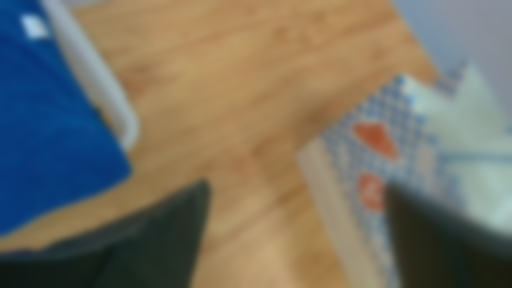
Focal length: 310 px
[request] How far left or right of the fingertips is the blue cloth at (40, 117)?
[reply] Left: 10.8 in.
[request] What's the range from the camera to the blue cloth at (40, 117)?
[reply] 12.7 in.
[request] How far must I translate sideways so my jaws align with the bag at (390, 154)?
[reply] Right: 4.3 in.
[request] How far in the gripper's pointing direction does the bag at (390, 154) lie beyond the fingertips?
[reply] 5.9 in.
